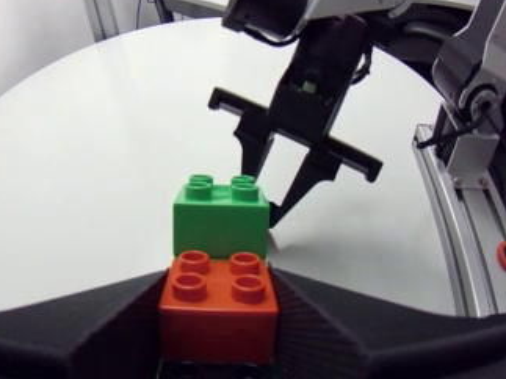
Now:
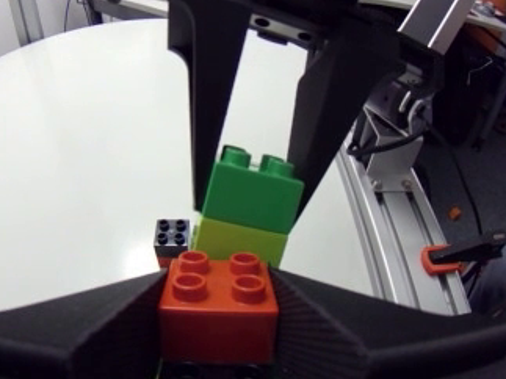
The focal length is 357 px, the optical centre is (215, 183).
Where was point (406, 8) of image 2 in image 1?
[470, 10]
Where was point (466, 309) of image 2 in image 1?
out of view
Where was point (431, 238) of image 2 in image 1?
[505, 235]
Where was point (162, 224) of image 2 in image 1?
hidden
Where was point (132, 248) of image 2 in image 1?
hidden
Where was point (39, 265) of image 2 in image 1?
[126, 249]
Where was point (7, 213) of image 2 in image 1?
[91, 199]
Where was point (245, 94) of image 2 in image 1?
hidden
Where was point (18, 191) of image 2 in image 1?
[102, 178]
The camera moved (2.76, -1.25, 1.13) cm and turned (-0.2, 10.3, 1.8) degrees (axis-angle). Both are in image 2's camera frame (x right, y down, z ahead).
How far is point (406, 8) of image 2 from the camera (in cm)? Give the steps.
Match in image 1: (470, 10)
Lens distortion: too large to triangulate
Depth by eye ≈ 106.4 cm
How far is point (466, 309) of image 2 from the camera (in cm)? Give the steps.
Match in image 1: out of view, so can't triangulate
Depth by eye ≈ 25.2 cm
